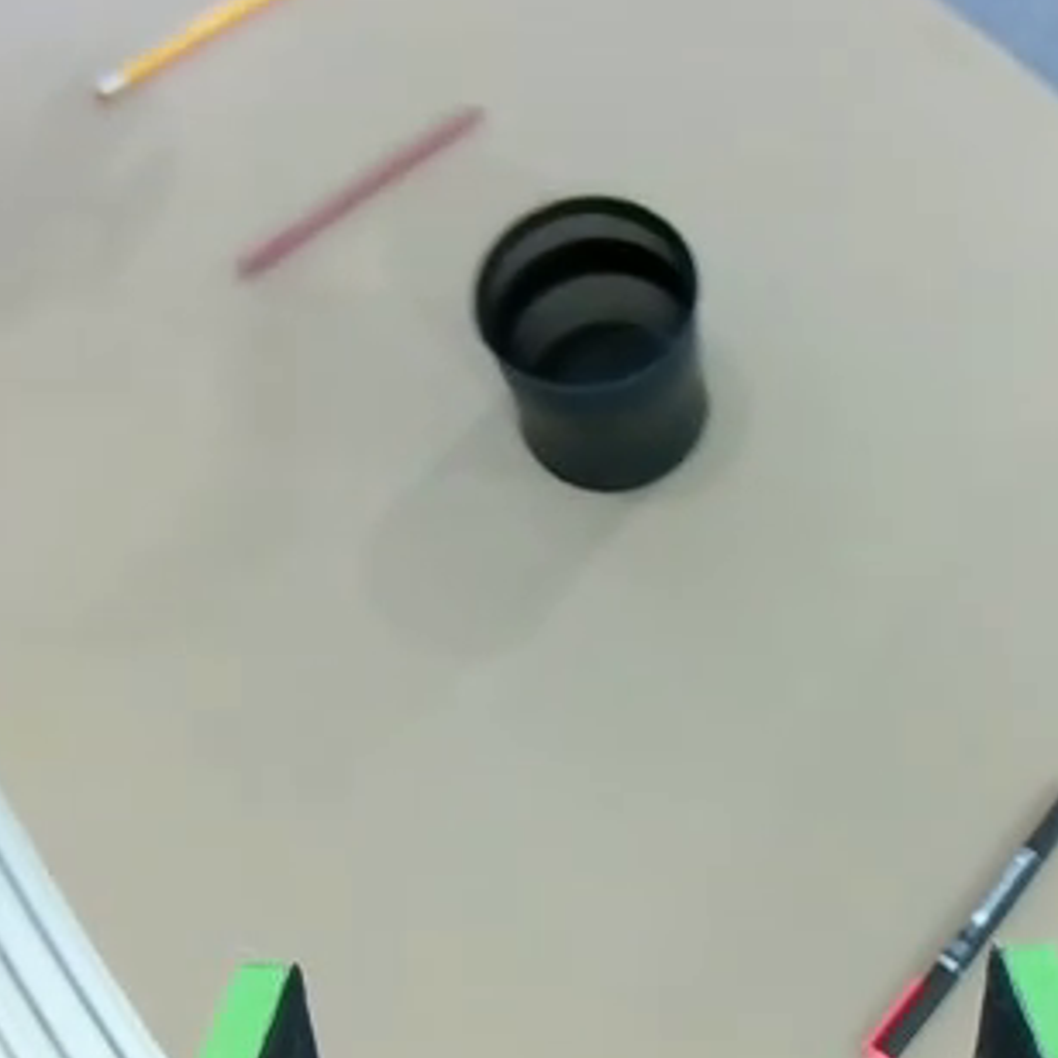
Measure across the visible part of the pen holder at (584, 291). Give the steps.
True size ~ 11.7 cm
Opposite edges: (550, 208), (661, 476)
Apparent size = sqrt((661 - 550)**2 + (476 - 208)**2) = 290 px
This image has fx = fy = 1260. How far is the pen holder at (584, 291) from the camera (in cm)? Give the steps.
Depth = focal length * true size / apparent size = 1260 * 11.7 / 290 = 50.8 cm
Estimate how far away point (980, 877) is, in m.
0.47
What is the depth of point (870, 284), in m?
0.54
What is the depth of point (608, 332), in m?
0.53
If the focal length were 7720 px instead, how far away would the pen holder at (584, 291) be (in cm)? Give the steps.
Depth = focal length * true size / apparent size = 7720 * 11.7 / 290 = 311.5 cm
